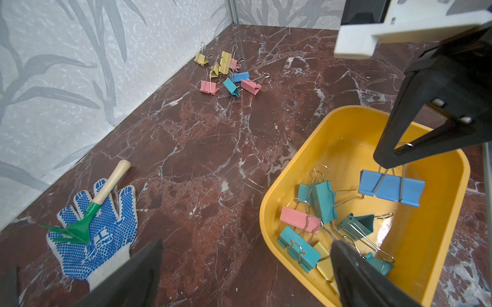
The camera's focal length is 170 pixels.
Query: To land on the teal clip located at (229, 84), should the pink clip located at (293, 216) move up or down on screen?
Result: up
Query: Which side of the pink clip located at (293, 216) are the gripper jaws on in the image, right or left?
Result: left
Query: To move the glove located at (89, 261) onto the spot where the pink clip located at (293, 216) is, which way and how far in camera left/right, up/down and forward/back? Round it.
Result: 12 inches to the right; 3 inches up; 1 inch back
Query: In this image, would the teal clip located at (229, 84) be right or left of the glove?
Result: right
